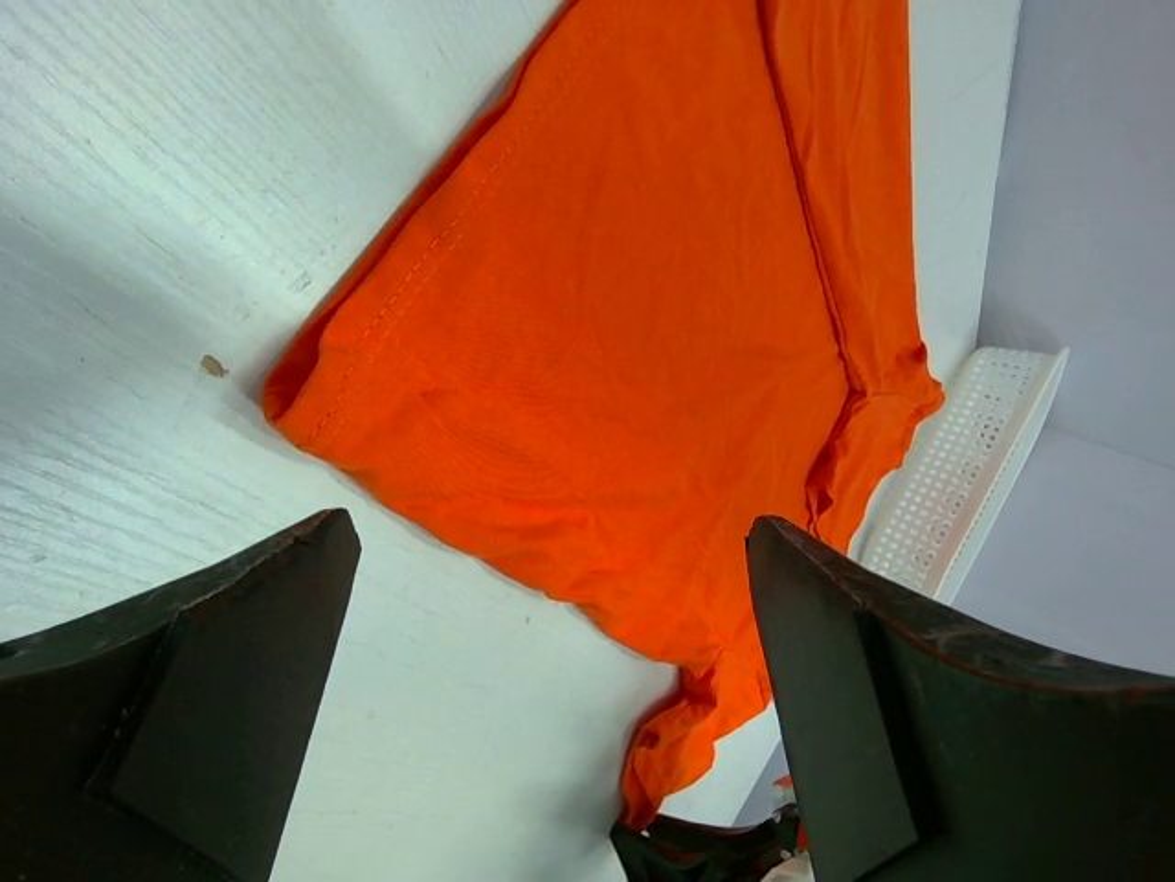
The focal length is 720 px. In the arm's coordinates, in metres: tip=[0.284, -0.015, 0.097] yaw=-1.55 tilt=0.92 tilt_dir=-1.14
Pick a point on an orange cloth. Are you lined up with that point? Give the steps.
Orange cloth: pixel (626, 339)
Spot straight below the gripper: (347, 421)
Offset right in the picture ≈ 0.129 m
Offset up in the picture ≈ -0.021 m (measured in the arm's xy plane; from this camera angle, the point appears above the landing spot)
Picture right, in the arm's axes = (cos(yaw), sin(yaw)) = (cos(-1.55), sin(-1.55)) = (0.021, -1.000)
Picture up, in the arm's axes = (-sin(yaw), cos(yaw)) = (1.000, 0.021)
Move = offset right × picture right + offset up × picture up = 0.129 × (0.021, -1.000) + (-0.021) × (1.000, 0.021) = (-0.018, -0.129) m
New position = tip + move = (0.284, -0.015) + (-0.018, -0.129) = (0.266, -0.144) m
Length of the move = √((-0.018)² + (-0.129)²) = 0.130 m
Lined up (within 0.02 m)? 0.130 ≥ 0.02, so no
